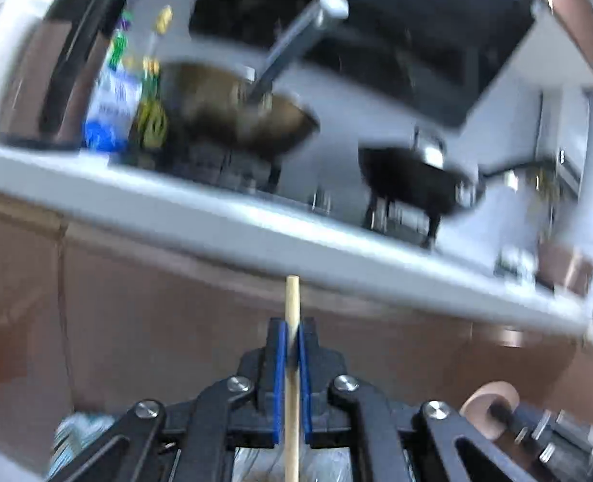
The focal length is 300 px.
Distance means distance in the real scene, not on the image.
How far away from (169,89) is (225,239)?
0.316 meters

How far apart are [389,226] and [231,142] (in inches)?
14.99

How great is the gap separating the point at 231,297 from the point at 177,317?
65mm

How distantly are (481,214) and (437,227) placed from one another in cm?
49.1

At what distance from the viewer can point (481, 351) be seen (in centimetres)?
39.9

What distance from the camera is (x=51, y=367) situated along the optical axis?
0.914 feet

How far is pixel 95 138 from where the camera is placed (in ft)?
1.312

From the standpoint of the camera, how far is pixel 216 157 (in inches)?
22.35

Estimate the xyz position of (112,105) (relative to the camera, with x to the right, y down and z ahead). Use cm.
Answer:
(-32.6, -24.3, 41.1)

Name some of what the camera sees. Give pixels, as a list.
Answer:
- beige roll (475, 408)

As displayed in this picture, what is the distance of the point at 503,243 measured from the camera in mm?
1054

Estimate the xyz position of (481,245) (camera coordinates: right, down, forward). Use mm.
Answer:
(750, 13, 1031)

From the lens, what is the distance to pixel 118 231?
9.98 inches

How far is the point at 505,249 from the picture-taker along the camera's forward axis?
1.014 metres

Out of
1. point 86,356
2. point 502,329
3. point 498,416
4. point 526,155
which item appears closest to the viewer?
point 498,416

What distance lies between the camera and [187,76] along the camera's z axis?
38.0 cm

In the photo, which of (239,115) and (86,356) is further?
(239,115)

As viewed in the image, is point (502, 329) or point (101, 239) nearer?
point (101, 239)
